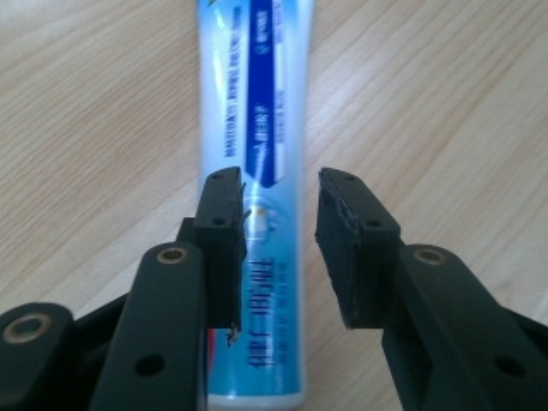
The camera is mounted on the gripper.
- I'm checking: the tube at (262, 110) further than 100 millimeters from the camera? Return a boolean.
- True
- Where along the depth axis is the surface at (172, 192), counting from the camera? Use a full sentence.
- Along the camera's viewing axis, the surface at (172, 192) is 157 millimeters out.
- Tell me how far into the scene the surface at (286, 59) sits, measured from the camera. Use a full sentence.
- Looking through the camera, the surface at (286, 59) is about 143 millimeters away.
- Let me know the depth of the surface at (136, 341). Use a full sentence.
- The image puts the surface at (136, 341) at a depth of 54 millimeters.
